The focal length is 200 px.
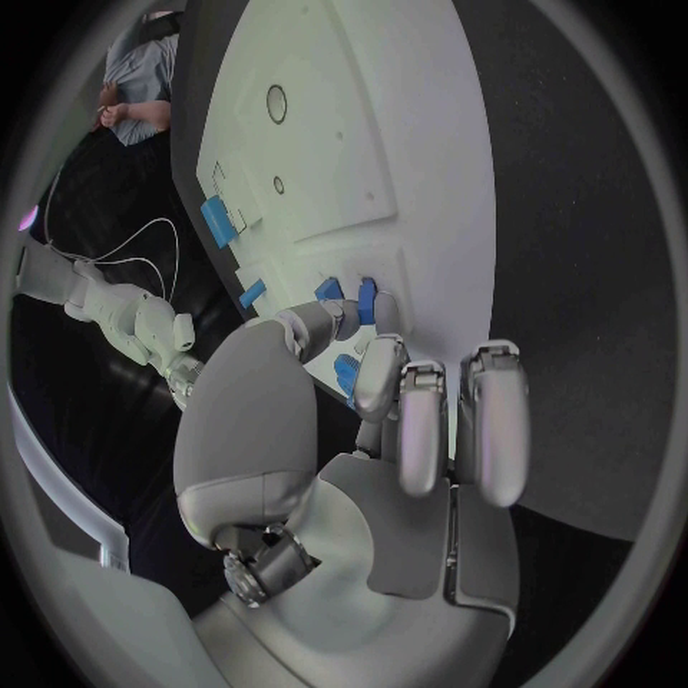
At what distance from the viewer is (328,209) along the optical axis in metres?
0.114

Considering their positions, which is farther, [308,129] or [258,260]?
[258,260]

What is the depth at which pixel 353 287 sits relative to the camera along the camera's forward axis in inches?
5.58

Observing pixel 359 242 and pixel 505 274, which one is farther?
pixel 359 242

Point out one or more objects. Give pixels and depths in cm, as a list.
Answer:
- small blue peg (366, 300): 12.1 cm

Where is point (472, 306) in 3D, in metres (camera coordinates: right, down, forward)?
(0.071, -0.018, 0.096)

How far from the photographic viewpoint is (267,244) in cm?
20.7

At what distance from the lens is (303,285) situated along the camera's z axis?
0.655ft

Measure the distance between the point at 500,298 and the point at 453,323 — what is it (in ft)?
0.109

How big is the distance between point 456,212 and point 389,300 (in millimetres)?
58

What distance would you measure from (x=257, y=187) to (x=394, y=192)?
0.140m

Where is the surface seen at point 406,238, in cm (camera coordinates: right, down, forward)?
(3.4, -4.8, 10.0)

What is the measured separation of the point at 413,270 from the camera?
0.359ft

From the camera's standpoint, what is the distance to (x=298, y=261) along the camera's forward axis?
6.94 inches

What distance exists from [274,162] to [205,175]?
0.214 metres

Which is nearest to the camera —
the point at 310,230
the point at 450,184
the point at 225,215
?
the point at 450,184

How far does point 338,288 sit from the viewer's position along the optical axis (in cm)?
15.0

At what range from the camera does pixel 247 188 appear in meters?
0.160
